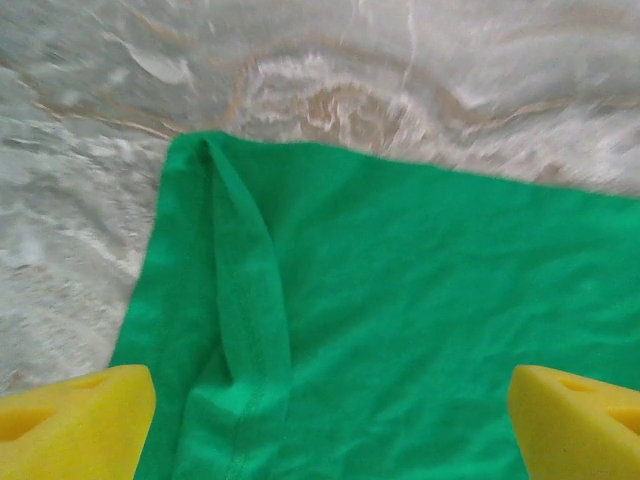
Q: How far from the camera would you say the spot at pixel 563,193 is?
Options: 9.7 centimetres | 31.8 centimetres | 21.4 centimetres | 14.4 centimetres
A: 21.4 centimetres
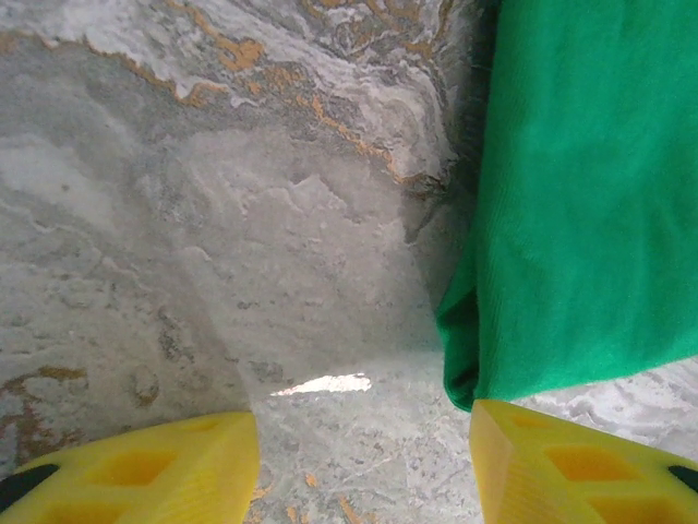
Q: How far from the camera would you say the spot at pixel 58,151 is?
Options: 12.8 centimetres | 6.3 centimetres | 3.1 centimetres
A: 6.3 centimetres
